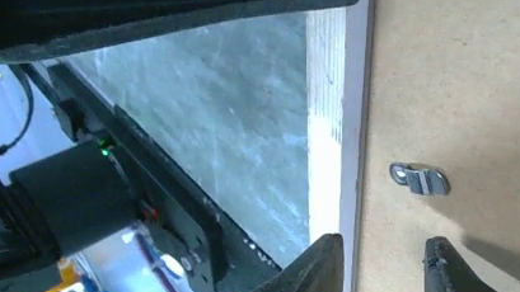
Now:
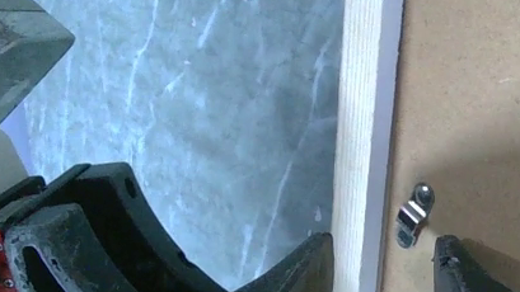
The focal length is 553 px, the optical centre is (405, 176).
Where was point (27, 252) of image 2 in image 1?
out of view
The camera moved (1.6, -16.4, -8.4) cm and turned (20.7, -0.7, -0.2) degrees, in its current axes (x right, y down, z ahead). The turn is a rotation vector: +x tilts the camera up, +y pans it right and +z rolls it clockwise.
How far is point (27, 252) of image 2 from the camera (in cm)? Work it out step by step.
Match in image 1: out of view, so can't triangulate
Estimated depth ≈ 13.5 cm
